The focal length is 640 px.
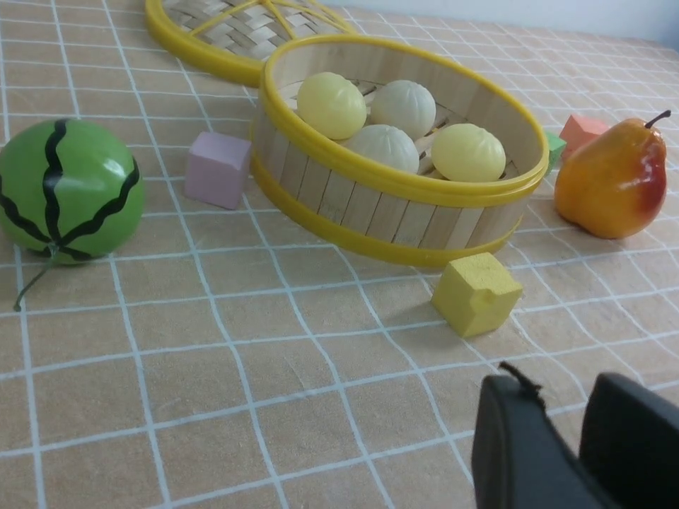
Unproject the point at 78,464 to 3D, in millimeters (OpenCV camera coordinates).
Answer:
(-112, 90, 268)

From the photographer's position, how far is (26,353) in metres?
0.301

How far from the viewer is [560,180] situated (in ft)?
1.723

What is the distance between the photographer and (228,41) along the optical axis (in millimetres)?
583

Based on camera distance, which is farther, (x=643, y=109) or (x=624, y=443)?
(x=643, y=109)

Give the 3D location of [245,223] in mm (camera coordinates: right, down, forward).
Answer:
(-63, -21, 424)

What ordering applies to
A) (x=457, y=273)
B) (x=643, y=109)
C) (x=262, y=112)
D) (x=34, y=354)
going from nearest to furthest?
(x=34, y=354), (x=457, y=273), (x=262, y=112), (x=643, y=109)

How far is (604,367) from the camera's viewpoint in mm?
412

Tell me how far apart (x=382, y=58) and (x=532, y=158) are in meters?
0.166

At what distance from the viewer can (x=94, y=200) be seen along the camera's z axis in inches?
12.44

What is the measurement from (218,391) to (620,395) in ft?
0.781

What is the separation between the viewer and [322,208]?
424mm

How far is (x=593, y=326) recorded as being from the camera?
451 millimetres

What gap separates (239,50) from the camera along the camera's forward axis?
57.7cm

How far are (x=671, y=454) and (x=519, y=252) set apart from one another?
1.325ft

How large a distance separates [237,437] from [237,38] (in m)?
0.407

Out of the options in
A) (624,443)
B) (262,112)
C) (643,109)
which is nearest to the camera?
(624,443)

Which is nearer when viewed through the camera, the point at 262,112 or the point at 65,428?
the point at 65,428

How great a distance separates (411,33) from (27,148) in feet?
1.955

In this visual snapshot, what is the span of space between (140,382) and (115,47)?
1.211ft

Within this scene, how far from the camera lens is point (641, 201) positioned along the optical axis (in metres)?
0.488

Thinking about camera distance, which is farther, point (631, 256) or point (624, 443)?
point (631, 256)

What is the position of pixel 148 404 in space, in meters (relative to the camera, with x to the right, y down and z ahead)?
(-0.091, 0.071, 0.299)
